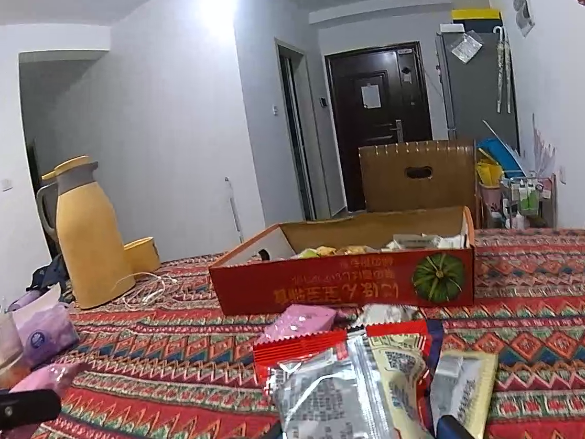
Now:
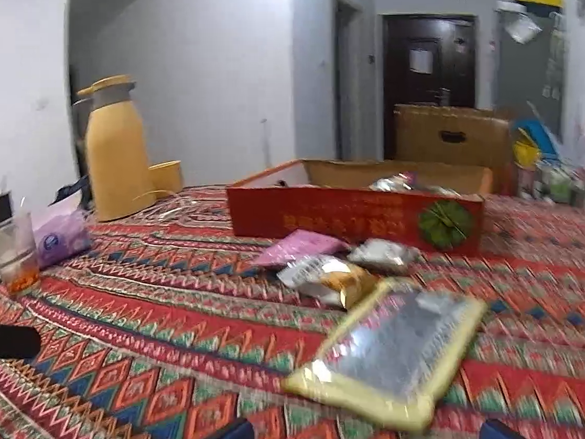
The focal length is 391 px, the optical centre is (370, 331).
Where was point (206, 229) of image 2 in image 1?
[194, 311]
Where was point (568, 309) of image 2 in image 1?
[576, 346]
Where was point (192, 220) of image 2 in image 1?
[177, 301]
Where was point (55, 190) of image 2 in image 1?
[31, 272]
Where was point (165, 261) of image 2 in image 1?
[160, 352]
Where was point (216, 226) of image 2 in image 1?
[203, 307]
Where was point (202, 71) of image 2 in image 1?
[159, 136]
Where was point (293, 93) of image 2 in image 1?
[251, 147]
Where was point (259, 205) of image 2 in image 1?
[246, 282]
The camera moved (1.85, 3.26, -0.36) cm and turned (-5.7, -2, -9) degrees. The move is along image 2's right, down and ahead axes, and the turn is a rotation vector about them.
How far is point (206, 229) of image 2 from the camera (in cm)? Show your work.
Match in image 1: (194, 311)
Lens distortion: too large to triangulate
Estimated depth ≈ 53.9 cm
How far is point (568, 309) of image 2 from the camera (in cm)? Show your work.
Match in image 1: (576, 346)
Lens distortion: too large to triangulate
Estimated depth ≈ 32.4 cm
